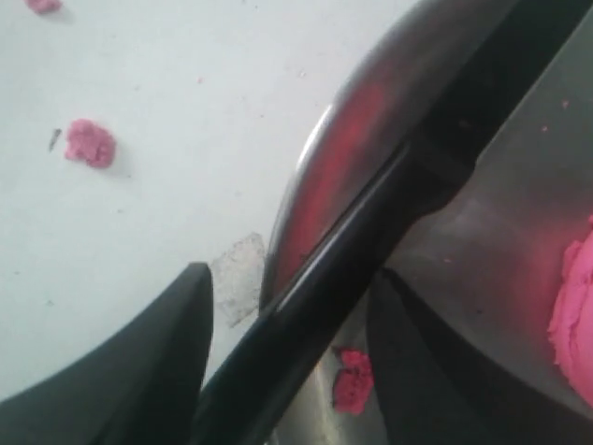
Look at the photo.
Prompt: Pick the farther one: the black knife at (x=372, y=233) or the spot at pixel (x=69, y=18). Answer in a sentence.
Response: Of the pair the black knife at (x=372, y=233) and the spot at pixel (x=69, y=18), the one farther out is the spot at pixel (x=69, y=18).

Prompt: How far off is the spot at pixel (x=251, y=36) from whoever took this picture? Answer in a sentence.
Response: The z-distance from the camera to the spot at pixel (x=251, y=36) is 15.8 centimeters.

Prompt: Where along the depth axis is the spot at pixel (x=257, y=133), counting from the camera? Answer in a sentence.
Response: Along the camera's viewing axis, the spot at pixel (x=257, y=133) is 15.8 centimeters out.

